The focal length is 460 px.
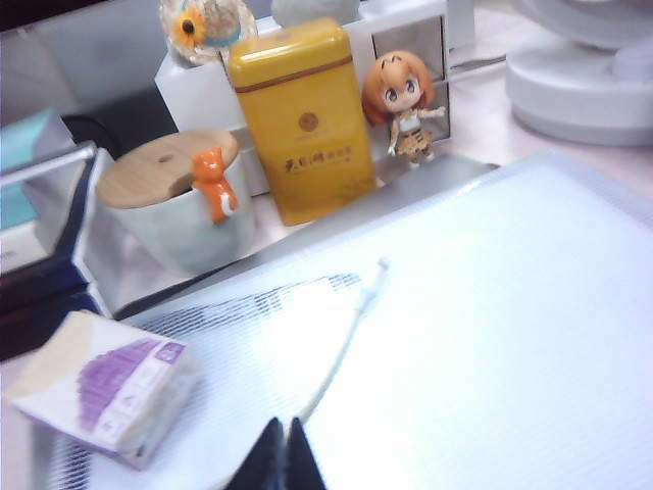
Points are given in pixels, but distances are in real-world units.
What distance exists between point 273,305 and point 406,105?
19.3 centimetres

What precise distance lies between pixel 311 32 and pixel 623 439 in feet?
0.959

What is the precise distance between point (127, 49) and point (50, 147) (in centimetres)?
15.8

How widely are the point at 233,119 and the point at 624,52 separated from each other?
1.009 ft

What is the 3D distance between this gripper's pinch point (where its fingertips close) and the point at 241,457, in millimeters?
118

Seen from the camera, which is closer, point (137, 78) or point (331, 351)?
point (331, 351)

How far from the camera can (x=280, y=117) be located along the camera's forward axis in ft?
1.076

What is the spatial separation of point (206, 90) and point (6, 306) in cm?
21.1

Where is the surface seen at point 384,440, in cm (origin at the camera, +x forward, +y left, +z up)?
(19.2, -2.1, -8.1)

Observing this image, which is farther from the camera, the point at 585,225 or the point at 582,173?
the point at 582,173

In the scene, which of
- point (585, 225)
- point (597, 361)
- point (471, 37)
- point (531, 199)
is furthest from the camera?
point (471, 37)

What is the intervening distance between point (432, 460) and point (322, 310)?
95 millimetres

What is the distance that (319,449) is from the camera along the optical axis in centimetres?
19.4

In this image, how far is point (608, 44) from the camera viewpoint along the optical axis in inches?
14.44

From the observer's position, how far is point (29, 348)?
1.055 ft

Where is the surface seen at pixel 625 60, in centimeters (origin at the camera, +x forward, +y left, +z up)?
(34.5, -21.8, 13.6)

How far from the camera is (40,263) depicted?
0.320 meters

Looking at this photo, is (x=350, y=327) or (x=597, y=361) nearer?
(x=597, y=361)

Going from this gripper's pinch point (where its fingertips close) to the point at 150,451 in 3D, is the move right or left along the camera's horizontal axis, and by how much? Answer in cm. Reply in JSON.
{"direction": "left", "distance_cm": 7.0}

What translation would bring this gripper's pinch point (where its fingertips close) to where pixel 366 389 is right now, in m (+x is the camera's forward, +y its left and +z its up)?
(0.114, -0.024, -0.029)

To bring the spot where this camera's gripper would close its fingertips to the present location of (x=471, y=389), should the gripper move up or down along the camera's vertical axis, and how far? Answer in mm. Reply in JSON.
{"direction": "down", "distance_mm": 26}

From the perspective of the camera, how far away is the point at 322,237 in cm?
30.9

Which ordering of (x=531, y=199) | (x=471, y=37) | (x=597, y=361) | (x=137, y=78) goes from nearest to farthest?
(x=597, y=361) → (x=531, y=199) → (x=137, y=78) → (x=471, y=37)

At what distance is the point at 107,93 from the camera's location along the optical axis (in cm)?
51.0

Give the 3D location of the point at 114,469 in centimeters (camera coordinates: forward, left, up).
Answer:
(20.3, 9.5, -9.8)

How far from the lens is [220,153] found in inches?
11.55

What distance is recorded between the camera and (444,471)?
0.178 metres
